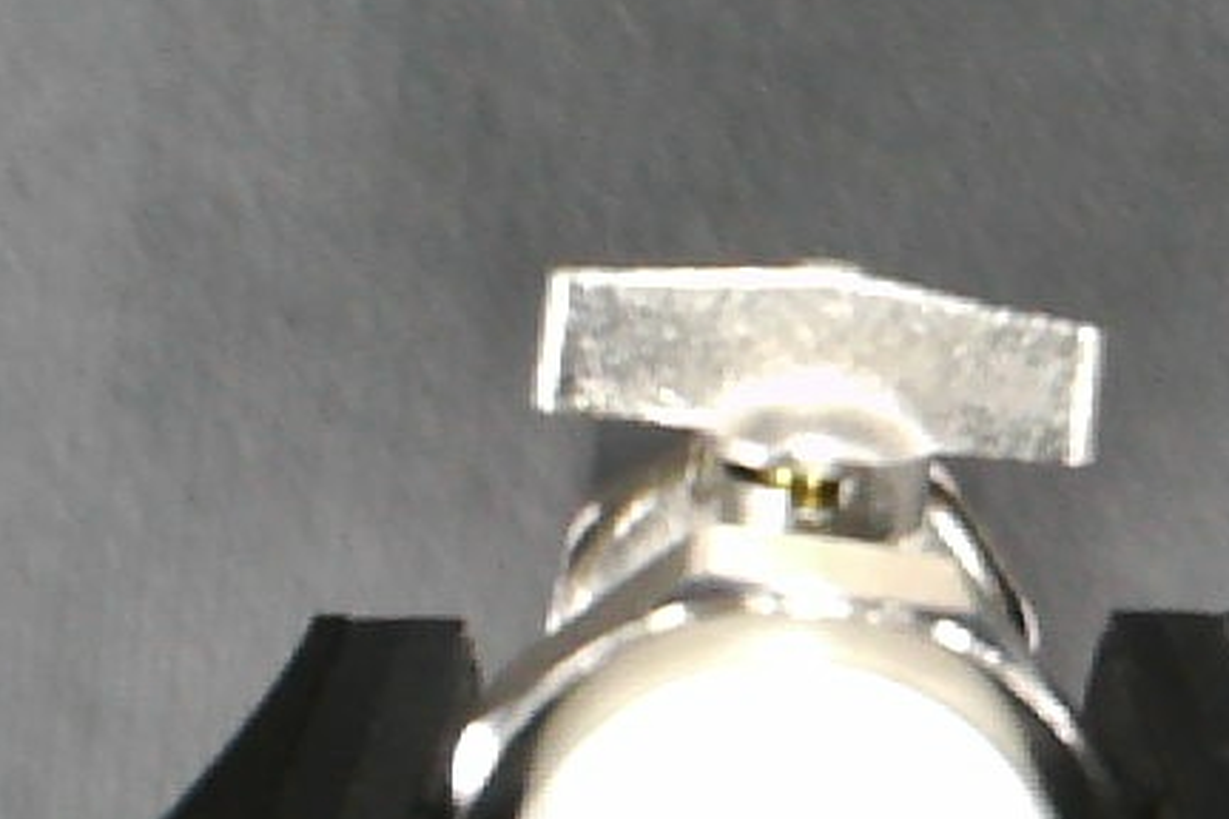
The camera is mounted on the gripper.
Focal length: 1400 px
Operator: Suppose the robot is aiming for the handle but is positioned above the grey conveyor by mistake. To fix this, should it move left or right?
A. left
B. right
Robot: B.
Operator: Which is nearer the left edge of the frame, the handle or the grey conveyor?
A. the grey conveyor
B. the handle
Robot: A.
